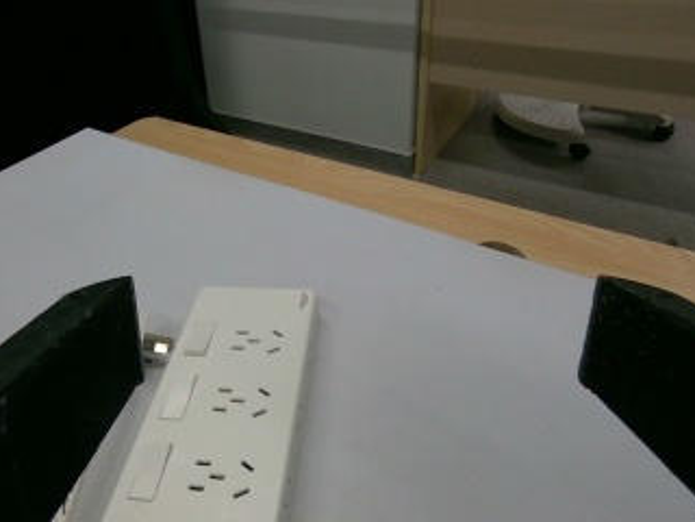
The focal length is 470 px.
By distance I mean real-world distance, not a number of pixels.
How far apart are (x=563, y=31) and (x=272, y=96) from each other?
0.954 meters

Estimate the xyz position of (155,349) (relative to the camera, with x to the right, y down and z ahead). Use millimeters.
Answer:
(-128, 59, 306)

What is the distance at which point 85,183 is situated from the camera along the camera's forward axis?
1.659 ft

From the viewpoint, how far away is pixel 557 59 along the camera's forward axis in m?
1.269

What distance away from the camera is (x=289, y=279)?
37.6cm

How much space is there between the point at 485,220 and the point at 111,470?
0.368 meters

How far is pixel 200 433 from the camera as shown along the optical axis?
250mm

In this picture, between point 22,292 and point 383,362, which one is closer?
point 383,362

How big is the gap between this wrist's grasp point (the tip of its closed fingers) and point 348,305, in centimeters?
24.1

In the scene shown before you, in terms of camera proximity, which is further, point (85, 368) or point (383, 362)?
point (383, 362)

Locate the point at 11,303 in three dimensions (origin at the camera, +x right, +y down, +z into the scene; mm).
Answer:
(-273, 35, 365)

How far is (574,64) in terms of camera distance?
49.50 inches

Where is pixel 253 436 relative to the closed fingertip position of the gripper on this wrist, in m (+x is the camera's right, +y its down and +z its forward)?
(-0.052, 0.087, 0.136)

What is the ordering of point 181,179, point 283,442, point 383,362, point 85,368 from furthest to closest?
point 181,179 → point 383,362 → point 283,442 → point 85,368

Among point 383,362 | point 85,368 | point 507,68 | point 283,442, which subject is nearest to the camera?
point 85,368

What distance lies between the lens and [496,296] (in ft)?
1.159

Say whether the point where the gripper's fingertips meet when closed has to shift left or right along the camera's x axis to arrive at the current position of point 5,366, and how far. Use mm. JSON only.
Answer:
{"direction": "left", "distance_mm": 47}

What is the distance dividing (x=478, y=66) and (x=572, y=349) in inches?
48.64

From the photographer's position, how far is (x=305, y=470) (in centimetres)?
25.9

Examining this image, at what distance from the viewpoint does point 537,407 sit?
28.4 centimetres

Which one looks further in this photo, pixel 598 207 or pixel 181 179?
pixel 598 207

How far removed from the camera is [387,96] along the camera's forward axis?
151.4 centimetres

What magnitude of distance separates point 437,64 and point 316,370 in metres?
1.309

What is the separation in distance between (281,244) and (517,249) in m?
0.208

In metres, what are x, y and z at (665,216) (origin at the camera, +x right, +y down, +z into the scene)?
(0.916, -0.129, 1.419)

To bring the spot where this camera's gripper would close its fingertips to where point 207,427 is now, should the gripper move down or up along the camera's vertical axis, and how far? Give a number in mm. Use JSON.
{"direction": "down", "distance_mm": 84}

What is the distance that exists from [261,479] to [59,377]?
190 millimetres
